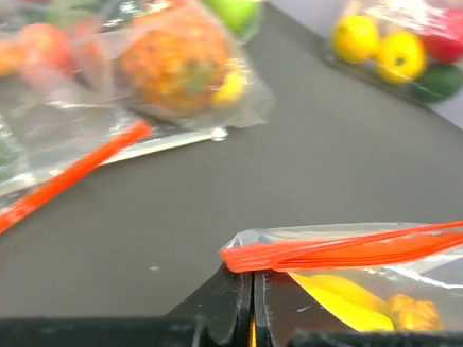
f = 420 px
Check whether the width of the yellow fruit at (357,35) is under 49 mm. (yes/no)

no

